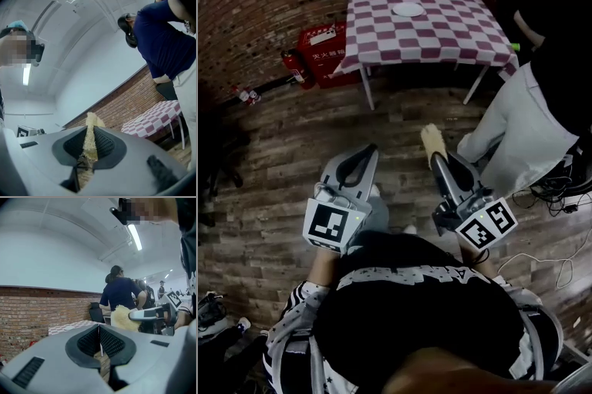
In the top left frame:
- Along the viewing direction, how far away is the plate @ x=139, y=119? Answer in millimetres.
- 747 mm
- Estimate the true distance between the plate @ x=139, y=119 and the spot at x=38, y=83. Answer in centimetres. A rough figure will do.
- 354 cm
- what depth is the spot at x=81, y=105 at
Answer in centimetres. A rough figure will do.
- 157 cm
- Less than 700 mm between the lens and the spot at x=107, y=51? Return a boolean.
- False
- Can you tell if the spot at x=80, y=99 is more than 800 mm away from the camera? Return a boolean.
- True
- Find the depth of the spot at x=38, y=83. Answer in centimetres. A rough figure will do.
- 175 cm
